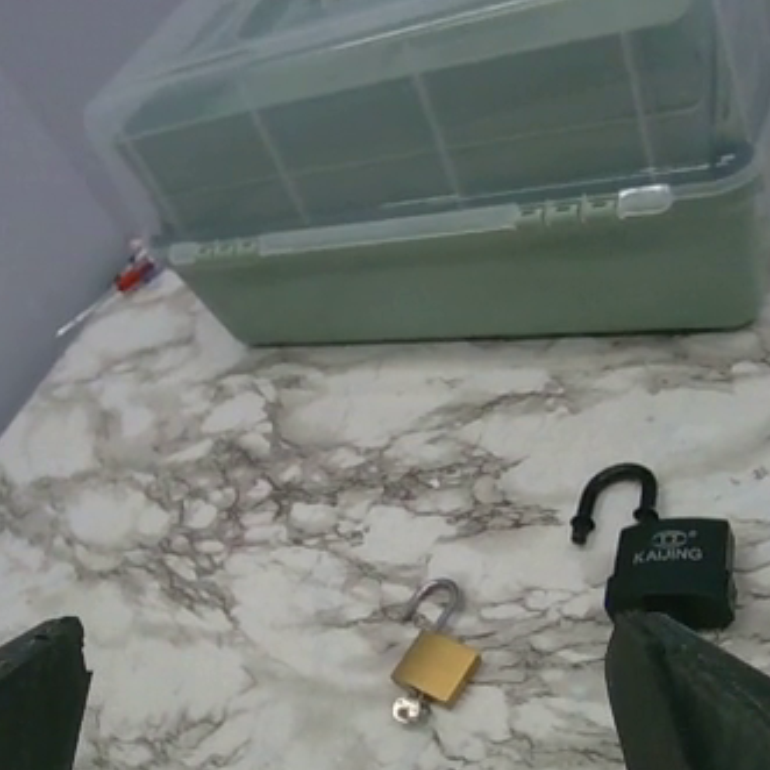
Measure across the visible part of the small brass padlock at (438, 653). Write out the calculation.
Actual size ≈ 3.7 cm
Edge pixels: (409, 647), (478, 662)
Size in the image = √((478 - 409)² + (662 - 647)²) = 71 px
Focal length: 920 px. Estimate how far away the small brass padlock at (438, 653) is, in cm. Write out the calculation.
Distance from the camera = focal length · actual size / size in the image = 920 · 3.7 / 71 = 47.9 cm
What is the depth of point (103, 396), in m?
0.783
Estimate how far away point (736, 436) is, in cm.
48.4
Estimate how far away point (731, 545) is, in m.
0.424
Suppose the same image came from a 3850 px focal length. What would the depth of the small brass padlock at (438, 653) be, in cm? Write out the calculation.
Distance from the camera = focal length · actual size / size in the image = 3850 · 3.7 / 71 = 200.6 cm
